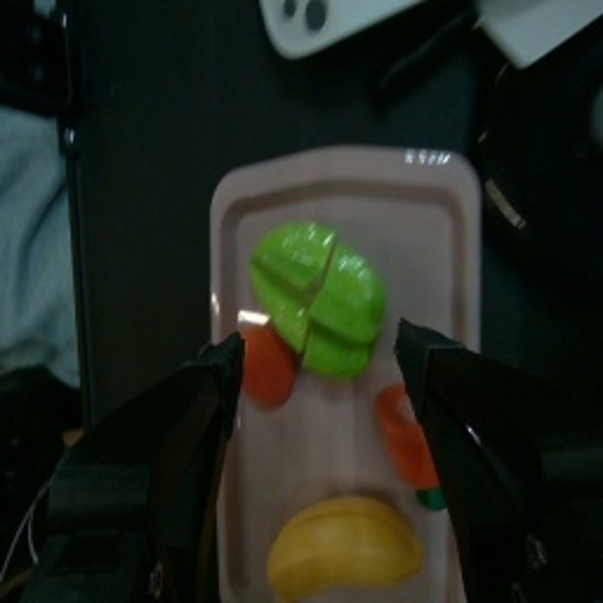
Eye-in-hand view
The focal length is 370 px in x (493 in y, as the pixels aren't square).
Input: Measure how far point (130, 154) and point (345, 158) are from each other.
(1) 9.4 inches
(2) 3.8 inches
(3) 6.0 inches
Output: 3
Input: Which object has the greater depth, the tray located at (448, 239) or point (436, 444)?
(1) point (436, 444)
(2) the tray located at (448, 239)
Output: 2
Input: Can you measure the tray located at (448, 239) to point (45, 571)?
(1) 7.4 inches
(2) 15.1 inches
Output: 1
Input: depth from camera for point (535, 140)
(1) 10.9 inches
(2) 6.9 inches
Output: 2
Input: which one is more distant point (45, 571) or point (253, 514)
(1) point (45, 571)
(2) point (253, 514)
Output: 2
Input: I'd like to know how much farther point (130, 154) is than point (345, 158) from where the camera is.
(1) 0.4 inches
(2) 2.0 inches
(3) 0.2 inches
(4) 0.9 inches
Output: 2
